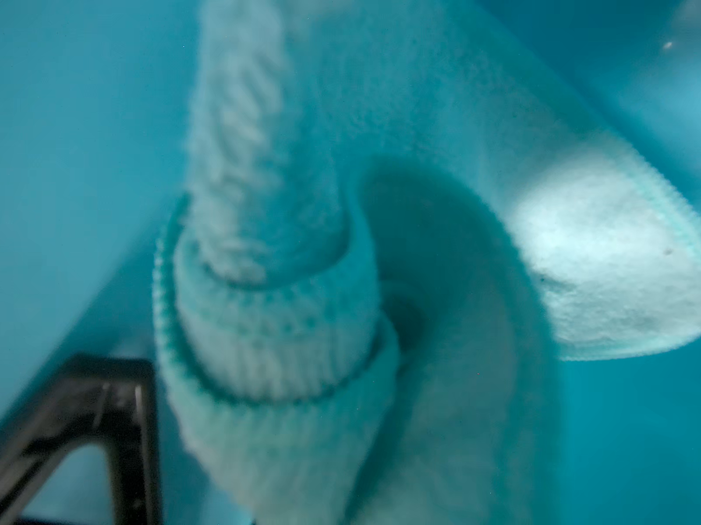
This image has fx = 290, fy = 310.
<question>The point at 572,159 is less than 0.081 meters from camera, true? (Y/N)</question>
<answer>N</answer>
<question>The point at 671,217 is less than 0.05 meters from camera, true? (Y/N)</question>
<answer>N</answer>
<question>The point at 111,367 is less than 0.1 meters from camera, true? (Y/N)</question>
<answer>Y</answer>
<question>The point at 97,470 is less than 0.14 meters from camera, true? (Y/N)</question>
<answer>Y</answer>
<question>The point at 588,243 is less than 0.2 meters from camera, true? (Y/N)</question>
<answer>Y</answer>
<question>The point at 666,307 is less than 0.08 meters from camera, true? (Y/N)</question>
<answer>N</answer>
